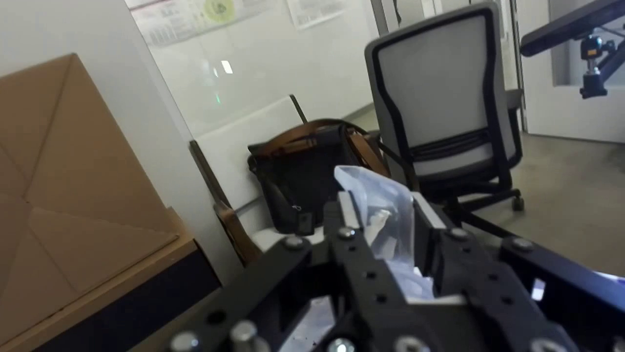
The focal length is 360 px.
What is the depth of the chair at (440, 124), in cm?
128.2
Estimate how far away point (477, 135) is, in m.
1.283
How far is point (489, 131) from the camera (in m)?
1.265
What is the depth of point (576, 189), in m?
1.866
